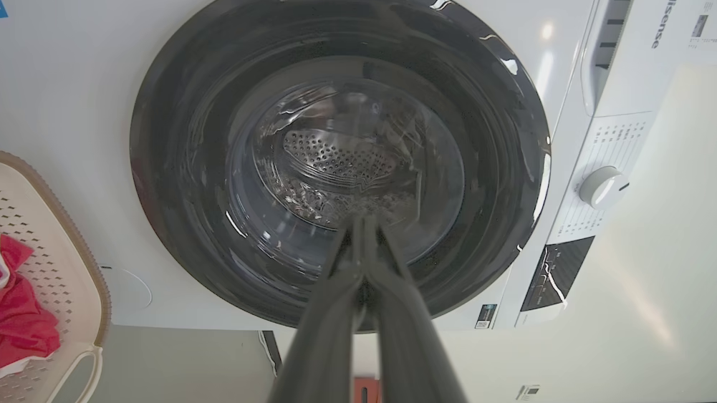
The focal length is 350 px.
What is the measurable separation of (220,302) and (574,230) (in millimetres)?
551

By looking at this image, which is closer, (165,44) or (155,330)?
(165,44)

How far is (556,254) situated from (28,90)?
0.71m

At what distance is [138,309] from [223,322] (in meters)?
0.14

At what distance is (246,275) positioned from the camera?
1.643 feet

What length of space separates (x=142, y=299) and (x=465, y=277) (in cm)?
50.7

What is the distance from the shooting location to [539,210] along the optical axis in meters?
0.42

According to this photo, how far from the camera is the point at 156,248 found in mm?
507

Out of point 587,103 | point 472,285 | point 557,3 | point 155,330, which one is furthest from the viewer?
point 155,330

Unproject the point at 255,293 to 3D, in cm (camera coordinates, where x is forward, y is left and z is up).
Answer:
(51.7, 14.9, -13.1)

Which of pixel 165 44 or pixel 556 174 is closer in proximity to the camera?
pixel 165 44

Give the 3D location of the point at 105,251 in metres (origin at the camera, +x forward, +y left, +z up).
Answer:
(0.515, 0.368, -0.073)

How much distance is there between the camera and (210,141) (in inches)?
15.43

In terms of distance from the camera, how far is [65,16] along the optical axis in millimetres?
321

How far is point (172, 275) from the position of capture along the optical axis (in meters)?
0.54

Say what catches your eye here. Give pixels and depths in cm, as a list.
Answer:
- basket (18, 212): 39.6 cm

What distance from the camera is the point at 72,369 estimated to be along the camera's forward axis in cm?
43.9

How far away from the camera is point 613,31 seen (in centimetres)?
33.0
